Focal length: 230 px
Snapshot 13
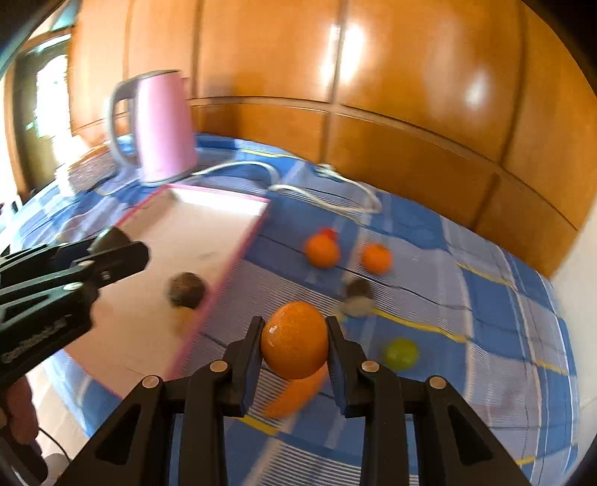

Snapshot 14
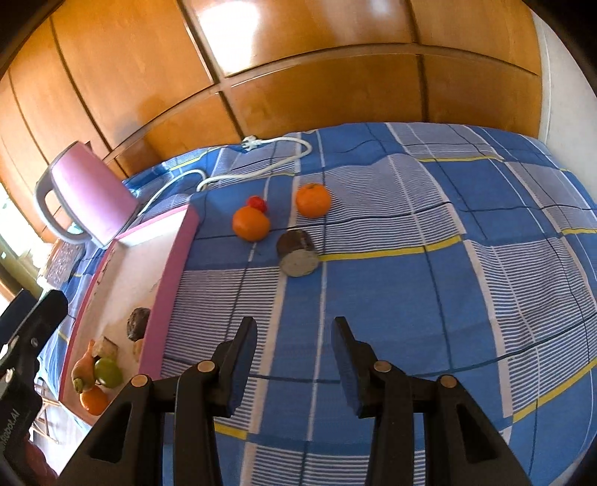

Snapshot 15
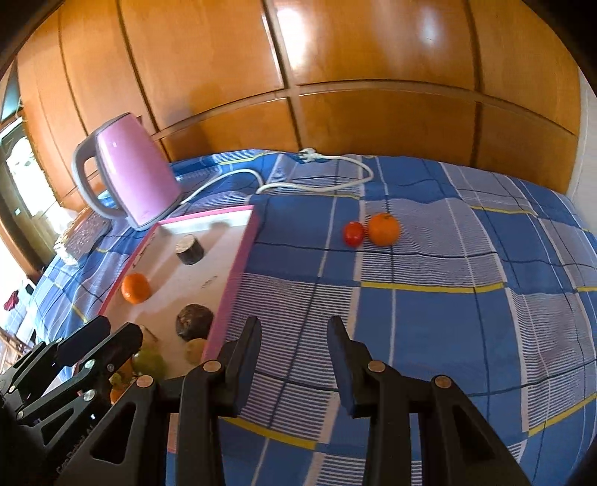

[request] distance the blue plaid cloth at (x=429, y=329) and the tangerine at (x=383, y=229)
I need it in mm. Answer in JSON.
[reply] {"answer_mm": 115}
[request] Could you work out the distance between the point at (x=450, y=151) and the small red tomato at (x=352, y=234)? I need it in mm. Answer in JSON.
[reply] {"answer_mm": 338}
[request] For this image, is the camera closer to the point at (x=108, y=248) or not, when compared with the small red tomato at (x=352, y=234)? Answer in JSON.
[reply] {"answer": false}
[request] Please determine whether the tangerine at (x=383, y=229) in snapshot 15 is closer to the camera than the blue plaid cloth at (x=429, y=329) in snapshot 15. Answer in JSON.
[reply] {"answer": false}
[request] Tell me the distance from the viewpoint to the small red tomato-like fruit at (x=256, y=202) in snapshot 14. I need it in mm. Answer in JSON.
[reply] {"answer_mm": 250}
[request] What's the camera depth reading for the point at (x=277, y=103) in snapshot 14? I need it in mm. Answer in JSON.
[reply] {"answer_mm": 361}
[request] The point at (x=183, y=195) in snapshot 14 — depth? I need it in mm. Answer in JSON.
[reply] {"answer_mm": 328}
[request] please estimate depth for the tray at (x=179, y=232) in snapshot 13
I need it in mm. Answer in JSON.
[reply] {"answer_mm": 282}
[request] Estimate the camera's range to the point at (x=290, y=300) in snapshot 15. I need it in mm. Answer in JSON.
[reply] {"answer_mm": 219}
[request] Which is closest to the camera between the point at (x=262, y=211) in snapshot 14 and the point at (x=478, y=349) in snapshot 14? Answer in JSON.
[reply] {"answer": "point at (x=478, y=349) in snapshot 14"}
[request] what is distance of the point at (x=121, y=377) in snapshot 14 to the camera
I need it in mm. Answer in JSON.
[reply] {"answer_mm": 160}
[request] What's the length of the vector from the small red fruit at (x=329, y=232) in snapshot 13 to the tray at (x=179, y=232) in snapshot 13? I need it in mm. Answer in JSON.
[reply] {"answer_mm": 199}
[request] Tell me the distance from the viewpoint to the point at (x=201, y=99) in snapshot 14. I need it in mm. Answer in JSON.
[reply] {"answer_mm": 352}
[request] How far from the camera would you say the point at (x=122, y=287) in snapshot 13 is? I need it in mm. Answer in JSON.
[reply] {"answer_mm": 204}
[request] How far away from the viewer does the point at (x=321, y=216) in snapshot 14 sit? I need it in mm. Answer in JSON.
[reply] {"answer_mm": 235}
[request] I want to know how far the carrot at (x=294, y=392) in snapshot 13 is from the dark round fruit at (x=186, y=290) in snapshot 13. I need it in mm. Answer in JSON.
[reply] {"answer_mm": 128}
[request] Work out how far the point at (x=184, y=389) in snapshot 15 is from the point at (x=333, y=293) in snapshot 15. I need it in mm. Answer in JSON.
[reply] {"answer_mm": 174}
